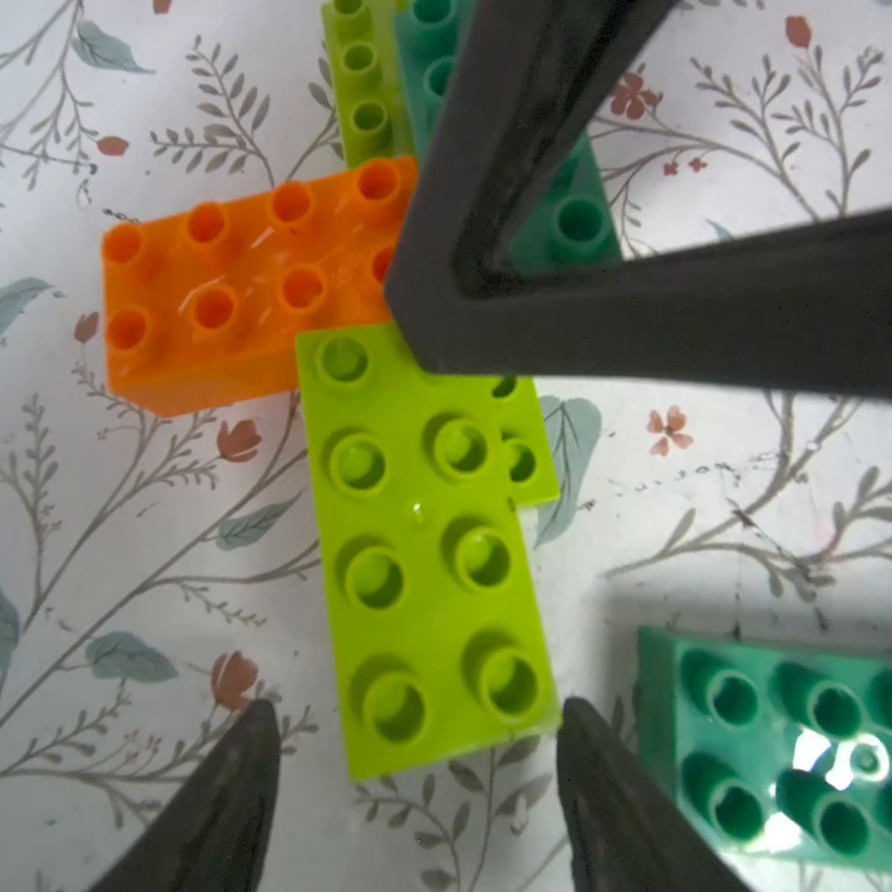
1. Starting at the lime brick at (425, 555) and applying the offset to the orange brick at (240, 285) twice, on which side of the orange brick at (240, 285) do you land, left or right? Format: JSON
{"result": "left"}
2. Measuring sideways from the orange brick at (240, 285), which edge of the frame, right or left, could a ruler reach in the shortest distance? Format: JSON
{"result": "left"}
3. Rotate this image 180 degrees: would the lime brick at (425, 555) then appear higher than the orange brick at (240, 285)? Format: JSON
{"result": "yes"}
